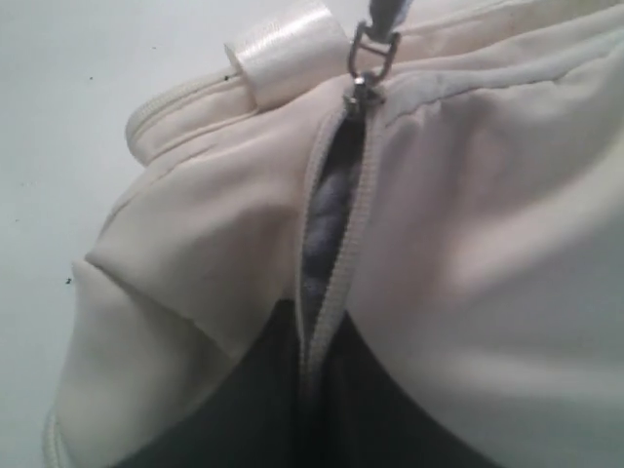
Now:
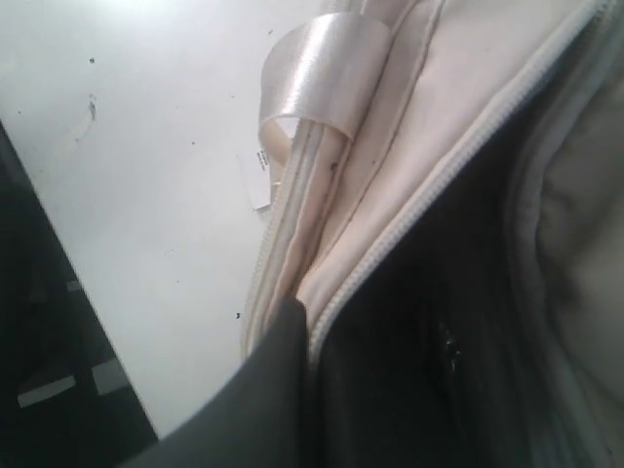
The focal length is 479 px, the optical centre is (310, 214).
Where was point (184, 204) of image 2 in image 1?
[45, 147]
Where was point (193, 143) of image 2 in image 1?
[81, 84]
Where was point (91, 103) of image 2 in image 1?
out of view
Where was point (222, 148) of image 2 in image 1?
[111, 104]
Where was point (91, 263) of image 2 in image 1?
out of view
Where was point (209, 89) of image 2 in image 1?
[121, 32]
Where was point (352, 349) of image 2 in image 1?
on the gripper
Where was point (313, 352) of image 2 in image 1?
on the gripper
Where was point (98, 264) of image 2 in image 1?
out of view
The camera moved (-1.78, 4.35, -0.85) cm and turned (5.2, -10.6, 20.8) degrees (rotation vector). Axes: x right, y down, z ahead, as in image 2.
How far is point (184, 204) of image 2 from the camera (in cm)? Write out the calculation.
Same point in image 1: (45, 147)
Lens distortion: small
With the camera's turn undone = (45, 147) rotated by (-5.2, 10.6, -20.8) degrees = (151, 269)
Parallax in y = 269 - 204 = 65 px
Pixels from centre = 269 - 214 = 55 px
Depth = (focal length * move down - pixels from centre * move ahead) / parallax = (479 * 4.35 - 55 * (-0.85)) / 65 = (2083.65 - (-46.75)) / 65 = 2130.4 / 65 = 32.8 cm
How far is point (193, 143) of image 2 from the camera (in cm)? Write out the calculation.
Same point in image 1: (81, 84)
Lens distortion: small
With the camera's turn undone = (81, 84) rotated by (-5.2, 10.6, -20.8) degrees = (162, 203)
Parallax in y = 203 - 143 = 60 px
Pixels from centre = 203 - 214 = -11 px
Depth = (focal length * move down - pixels from centre * move ahead) / parallax = (479 * 4.35 - (-11) * (-0.85)) / 60 = (2083.65 - 9.35) / 60 = 2074.3 / 60 = 34.6 cm
